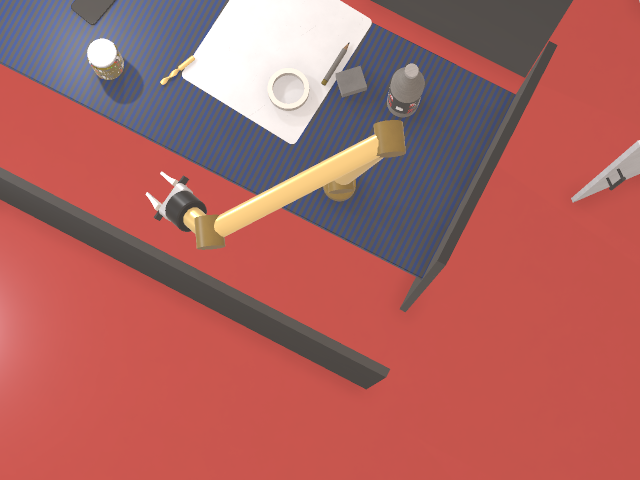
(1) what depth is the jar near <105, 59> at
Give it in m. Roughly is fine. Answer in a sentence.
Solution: From where the picture was taken, the jar near <105, 59> is about 3.2m away.
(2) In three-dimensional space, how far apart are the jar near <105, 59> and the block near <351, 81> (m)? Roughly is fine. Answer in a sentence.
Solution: The segment joining the jar near <105, 59> and the block near <351, 81> has a length of 0.6m.
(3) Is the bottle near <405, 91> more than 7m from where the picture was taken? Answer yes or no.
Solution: No.
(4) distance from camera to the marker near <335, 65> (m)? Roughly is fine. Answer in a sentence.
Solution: In camera coordinates, the marker near <335, 65> has a depth of 3.3m.
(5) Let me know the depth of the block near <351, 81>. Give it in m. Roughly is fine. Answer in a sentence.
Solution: From where the picture was taken, the block near <351, 81> is about 3.3m away.
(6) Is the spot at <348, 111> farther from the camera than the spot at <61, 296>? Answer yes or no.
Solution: No.
